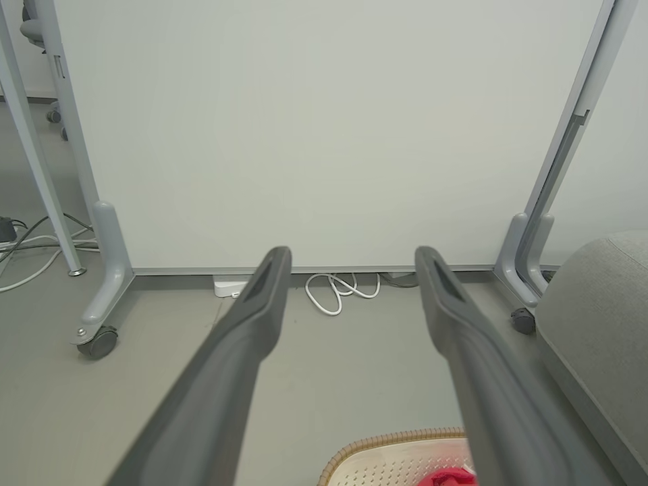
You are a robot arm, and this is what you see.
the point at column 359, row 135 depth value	65.5 cm
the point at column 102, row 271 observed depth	91.0 cm
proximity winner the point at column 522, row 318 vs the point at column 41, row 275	the point at column 522, row 318
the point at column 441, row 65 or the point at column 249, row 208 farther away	the point at column 249, row 208
